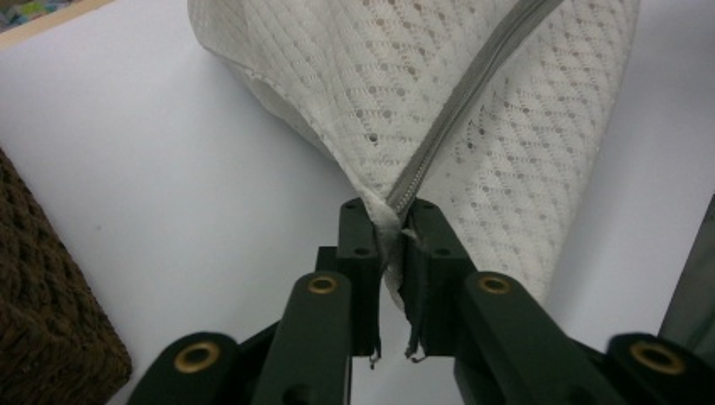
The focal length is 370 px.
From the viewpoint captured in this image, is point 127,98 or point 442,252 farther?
point 127,98

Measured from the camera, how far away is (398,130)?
100 mm

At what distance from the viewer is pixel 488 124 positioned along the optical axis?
13.8cm

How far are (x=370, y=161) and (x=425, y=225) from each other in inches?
0.89

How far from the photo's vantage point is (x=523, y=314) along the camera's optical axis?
0.202 ft

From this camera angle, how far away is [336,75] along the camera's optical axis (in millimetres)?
108

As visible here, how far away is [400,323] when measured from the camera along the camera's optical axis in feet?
0.521

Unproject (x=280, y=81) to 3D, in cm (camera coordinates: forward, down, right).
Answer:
(13.6, -4.5, -2.9)

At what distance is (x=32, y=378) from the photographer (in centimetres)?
11.8

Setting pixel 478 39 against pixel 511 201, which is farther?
pixel 511 201

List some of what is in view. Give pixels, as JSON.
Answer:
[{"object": "zipper", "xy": [473, 102]}]

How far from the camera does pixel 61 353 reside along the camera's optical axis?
119mm

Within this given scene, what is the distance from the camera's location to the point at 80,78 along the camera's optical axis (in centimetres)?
28.6

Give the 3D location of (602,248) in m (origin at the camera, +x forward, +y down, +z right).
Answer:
(0.175, 0.022, 0.118)

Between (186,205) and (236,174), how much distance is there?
0.108ft

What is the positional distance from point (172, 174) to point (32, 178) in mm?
89

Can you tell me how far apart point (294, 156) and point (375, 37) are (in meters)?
0.134

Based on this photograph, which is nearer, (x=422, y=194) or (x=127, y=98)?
(x=422, y=194)
